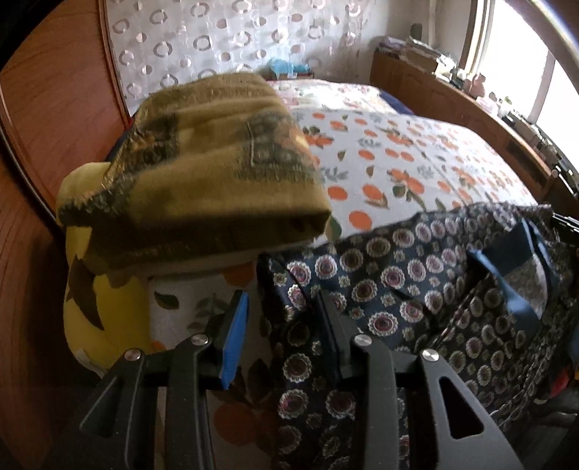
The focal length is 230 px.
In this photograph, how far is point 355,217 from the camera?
0.180 m

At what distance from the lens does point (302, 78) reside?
1.498 m

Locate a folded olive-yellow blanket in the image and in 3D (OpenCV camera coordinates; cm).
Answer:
(198, 171), at (-5.0, -3.6, 11.7)

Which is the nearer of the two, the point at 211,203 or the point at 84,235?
the point at 211,203

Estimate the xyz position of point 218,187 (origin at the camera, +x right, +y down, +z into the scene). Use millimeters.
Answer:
(-38, -25, 117)

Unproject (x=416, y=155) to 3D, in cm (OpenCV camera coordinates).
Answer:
(16.6, -10.4, 25.6)

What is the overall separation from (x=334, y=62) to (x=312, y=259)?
7.278 feet

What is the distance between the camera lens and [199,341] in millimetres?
73

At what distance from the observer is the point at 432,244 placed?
0.153 meters

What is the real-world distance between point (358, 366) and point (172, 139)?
0.211m

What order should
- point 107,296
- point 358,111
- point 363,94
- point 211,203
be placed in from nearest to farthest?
1. point 211,203
2. point 107,296
3. point 358,111
4. point 363,94

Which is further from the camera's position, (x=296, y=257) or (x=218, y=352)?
(x=296, y=257)

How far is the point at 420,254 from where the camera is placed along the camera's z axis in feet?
0.476

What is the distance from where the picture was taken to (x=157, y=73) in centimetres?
127.2

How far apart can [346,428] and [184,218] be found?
0.431 ft

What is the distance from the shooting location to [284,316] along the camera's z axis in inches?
4.13

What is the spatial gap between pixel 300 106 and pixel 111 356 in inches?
41.92

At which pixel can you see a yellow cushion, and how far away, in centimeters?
(91, 308), 18.7 centimeters

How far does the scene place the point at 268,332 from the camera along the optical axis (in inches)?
4.86
